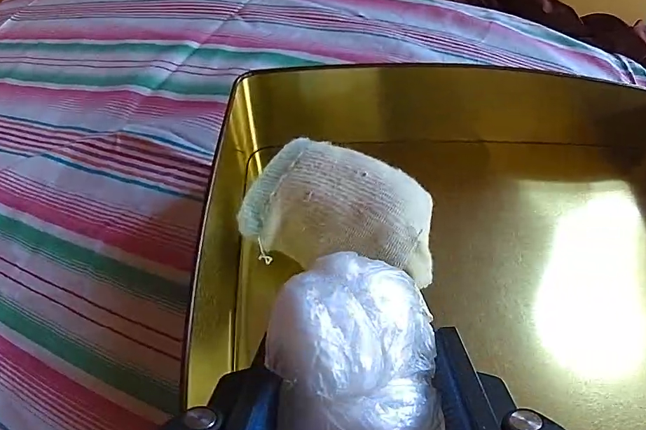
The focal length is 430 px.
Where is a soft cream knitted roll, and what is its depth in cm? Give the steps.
Location: (321, 197)
Opposite edges: (249, 190), (429, 231)
Span in the image = sqrt((429 - 249)^2 + (231 - 190)^2) = 185 px
True span: about 7.1 cm
Depth = focal length * true span / span in the image = 430 * 7.1 / 185 = 16.5 cm
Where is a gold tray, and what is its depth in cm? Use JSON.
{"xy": [613, 269], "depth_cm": 19.5}
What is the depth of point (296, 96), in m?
0.202
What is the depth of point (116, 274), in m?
0.181
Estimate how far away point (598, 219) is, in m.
0.214
